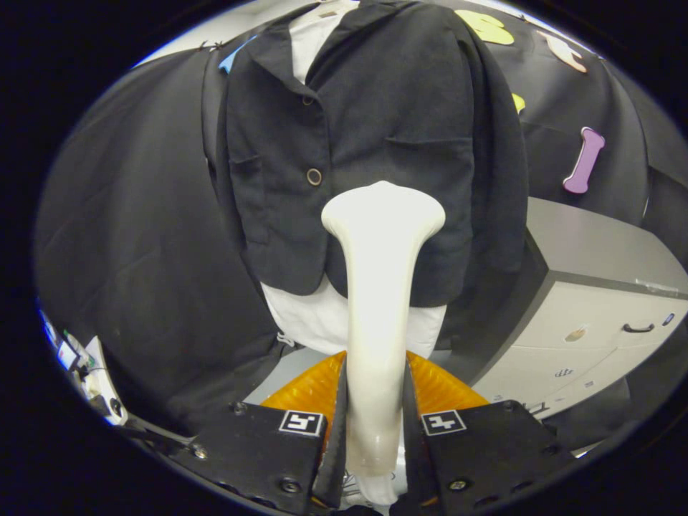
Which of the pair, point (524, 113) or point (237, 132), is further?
point (524, 113)

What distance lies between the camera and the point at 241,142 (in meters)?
0.249

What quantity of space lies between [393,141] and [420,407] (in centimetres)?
23.2

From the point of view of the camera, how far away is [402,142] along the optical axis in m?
0.188

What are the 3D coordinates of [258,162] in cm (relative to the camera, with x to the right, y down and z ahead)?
(-11.3, -13.7, 25.4)

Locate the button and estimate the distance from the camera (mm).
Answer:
[314,176], 229 mm

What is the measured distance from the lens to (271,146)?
0.235 m

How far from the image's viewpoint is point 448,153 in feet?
0.599

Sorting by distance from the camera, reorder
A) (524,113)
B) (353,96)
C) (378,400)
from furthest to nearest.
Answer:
1. (524,113)
2. (353,96)
3. (378,400)

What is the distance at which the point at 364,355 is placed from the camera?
4.19 inches

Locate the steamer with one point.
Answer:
(379, 287)

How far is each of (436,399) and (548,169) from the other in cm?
78.7

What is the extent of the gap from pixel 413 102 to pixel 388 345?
0.234 m

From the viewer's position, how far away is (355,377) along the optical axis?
10.2cm

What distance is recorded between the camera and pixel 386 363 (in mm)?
102

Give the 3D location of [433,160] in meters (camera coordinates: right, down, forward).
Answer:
(0.081, -0.107, 0.190)

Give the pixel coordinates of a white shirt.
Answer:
[314, 319]

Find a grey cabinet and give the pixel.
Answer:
(594, 315)

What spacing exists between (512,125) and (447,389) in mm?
264

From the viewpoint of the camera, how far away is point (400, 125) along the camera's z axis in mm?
181

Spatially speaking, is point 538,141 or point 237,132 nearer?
point 237,132
